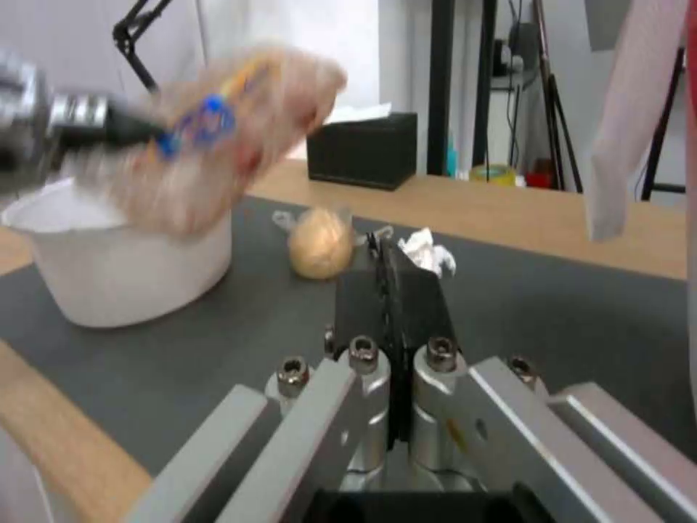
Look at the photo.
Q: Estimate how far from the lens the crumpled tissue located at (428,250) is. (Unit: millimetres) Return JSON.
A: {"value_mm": 390}
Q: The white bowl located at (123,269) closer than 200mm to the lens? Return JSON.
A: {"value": false}
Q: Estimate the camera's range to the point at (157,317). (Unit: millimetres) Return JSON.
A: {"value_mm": 386}
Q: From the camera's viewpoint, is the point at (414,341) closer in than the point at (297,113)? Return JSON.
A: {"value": true}
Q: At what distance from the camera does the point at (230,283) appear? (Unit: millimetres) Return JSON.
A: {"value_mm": 434}
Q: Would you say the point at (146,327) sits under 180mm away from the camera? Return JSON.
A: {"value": false}
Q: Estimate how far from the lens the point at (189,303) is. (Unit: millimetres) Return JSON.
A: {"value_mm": 406}
